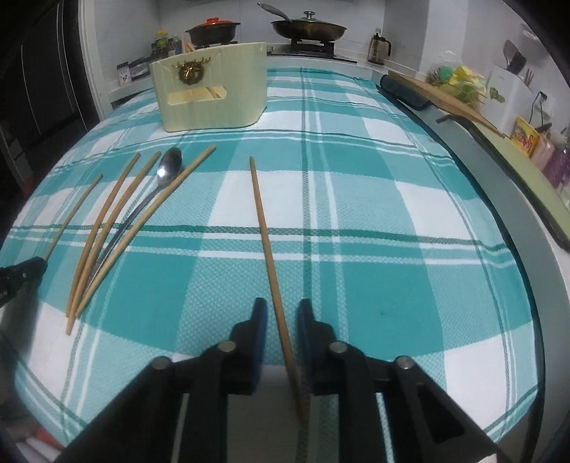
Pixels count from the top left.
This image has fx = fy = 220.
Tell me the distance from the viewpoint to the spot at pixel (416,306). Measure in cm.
The camera is 12.7 centimetres from the spot at pixel (416,306).
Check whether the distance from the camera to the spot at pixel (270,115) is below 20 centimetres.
no
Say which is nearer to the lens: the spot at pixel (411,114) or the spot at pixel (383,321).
The spot at pixel (383,321), it seems.
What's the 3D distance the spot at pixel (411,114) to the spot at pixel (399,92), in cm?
The distance is about 7.4 centimetres.
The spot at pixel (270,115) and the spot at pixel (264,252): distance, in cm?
Approximately 25.1 centimetres.
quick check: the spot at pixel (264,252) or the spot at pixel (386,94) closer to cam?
the spot at pixel (264,252)
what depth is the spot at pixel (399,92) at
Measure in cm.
37.2 centimetres, roughly.
